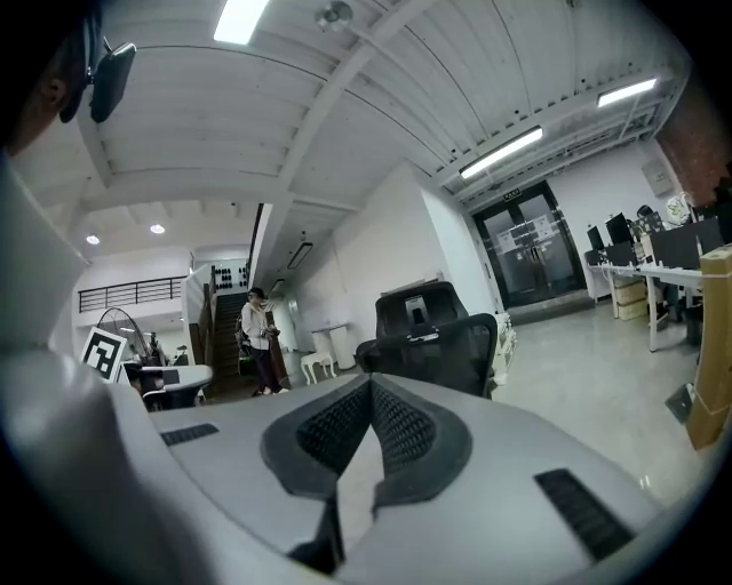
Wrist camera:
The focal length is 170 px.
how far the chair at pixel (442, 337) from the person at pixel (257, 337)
8.0 ft
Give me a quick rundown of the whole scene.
It's a fisheye view of a bright, white-walled office with a high ceiling, a staircase and a railed upper level at the back left. Someone stands near the stairs, with a black mesh chair in the middle and dark double doors behind it to the right. Desks with monitors and a tall cardboard box are along the right side.
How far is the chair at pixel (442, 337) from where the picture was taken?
1.6 ft
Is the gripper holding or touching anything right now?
No, there's nothing between the gripper's fingers.
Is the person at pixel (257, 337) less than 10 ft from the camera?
yes
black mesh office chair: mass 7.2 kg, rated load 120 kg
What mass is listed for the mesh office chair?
7.2 kg
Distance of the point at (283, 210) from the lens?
6.3 ft
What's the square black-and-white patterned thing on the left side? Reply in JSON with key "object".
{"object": "fiducial marker board"}
